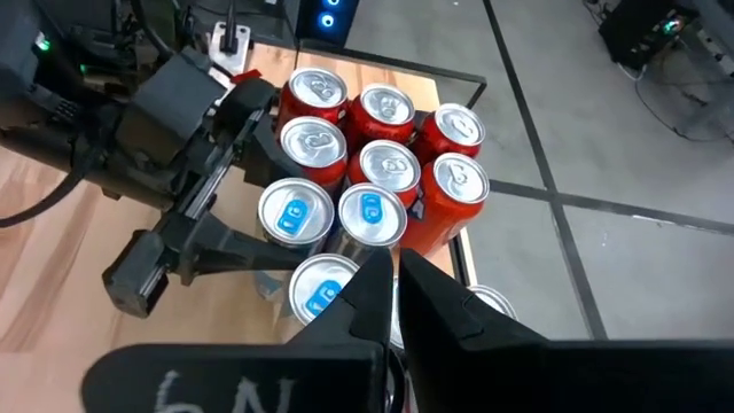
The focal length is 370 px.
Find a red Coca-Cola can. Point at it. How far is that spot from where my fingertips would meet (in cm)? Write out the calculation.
Where the fingertips would meet: pixel (399, 270), depth ≈ 10.9 cm
Red Coca-Cola can: pixel (314, 90), depth ≈ 34.1 cm
Ahead = object depth - fingertip depth = 34.1 - 10.9 = 23.2 cm
Right of the fingertips ≈ -5.5 cm
Down from the fingertips ≈ -12.6 cm
Straight-line distance = sqrt(ahead^2 + right^2 + down^2) = sqrt(23.2^2 + (-5.5)^2 + (-12.6)^2) = 27.0 cm
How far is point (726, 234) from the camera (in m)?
2.073
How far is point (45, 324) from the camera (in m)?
0.333
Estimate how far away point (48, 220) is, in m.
0.378
